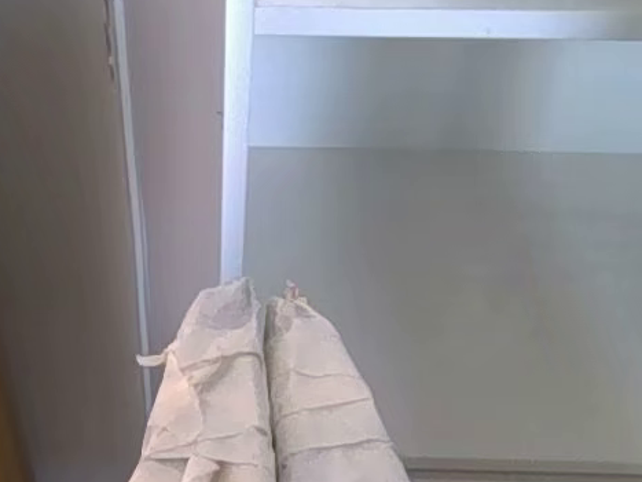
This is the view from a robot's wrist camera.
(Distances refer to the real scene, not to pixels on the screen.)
### Checking: how far is pixel (103, 105) from pixel (510, 8)?
26.8 centimeters

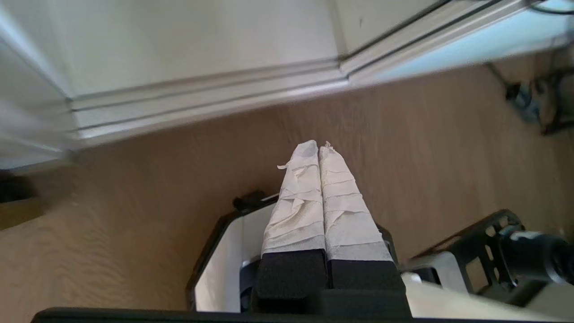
### Checking: how far is pixel (267, 180) from pixel (371, 98)?
62.6 centimeters

